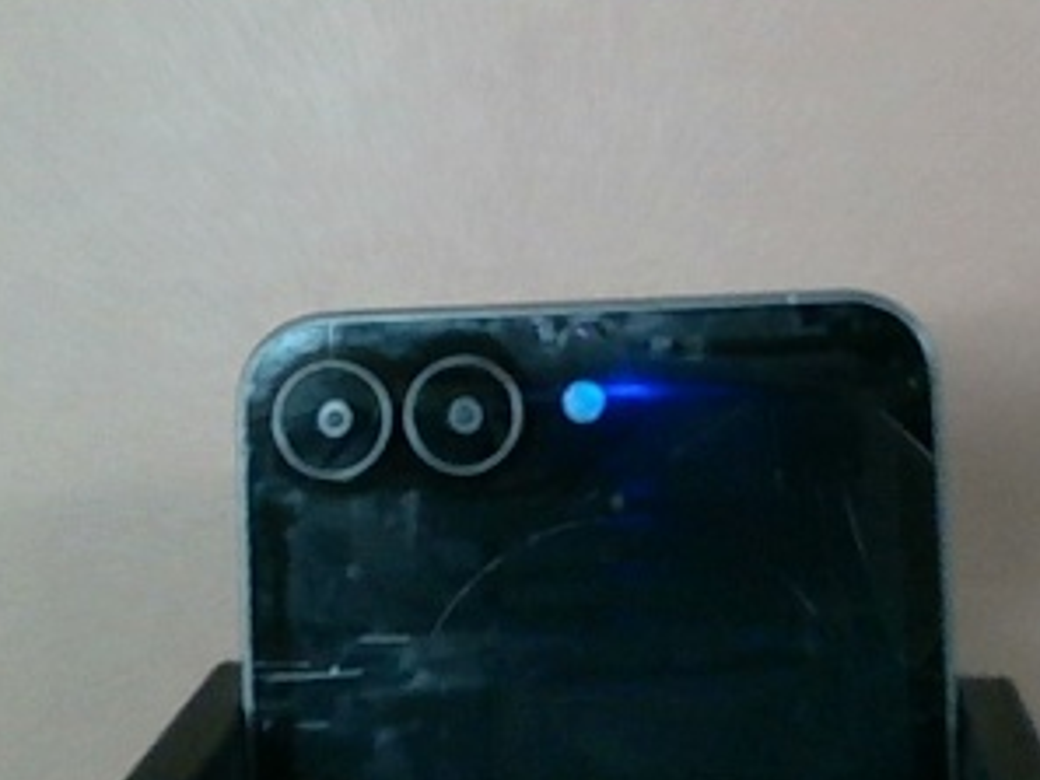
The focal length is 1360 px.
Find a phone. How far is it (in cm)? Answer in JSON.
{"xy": [604, 701], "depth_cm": 14.2}
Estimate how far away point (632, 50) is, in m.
0.235
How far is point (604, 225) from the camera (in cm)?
23.5
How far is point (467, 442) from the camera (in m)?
0.142
